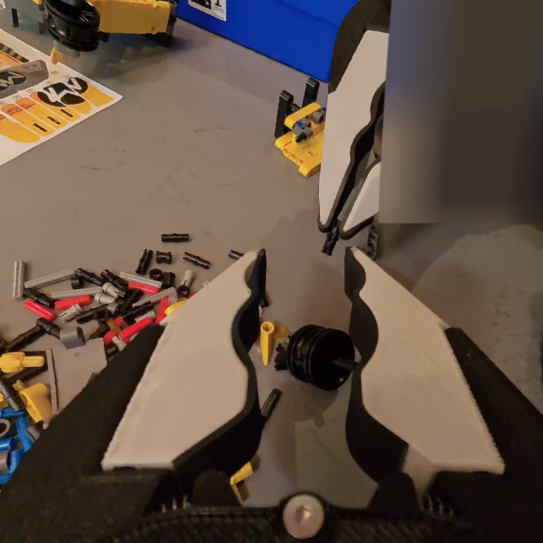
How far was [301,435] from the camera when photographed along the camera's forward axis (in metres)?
0.17

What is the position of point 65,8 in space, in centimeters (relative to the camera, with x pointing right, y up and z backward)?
(-13.0, 16.8, -25.5)

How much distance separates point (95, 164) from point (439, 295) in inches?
9.84

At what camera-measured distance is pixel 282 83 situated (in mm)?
348

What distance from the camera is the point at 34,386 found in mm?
170

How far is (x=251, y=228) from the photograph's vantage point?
245mm

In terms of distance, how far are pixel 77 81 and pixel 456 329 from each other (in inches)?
13.26

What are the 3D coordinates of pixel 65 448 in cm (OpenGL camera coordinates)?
(-3.7, -3.3, -6.8)

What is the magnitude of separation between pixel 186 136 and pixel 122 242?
10.8cm

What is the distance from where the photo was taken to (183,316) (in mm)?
100

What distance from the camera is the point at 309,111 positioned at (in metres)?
0.29

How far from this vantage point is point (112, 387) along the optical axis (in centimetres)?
7.9

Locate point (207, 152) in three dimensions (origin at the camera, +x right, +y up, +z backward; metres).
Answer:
(-0.046, 0.088, -0.281)

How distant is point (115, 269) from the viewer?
0.707 feet

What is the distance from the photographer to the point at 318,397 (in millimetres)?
185
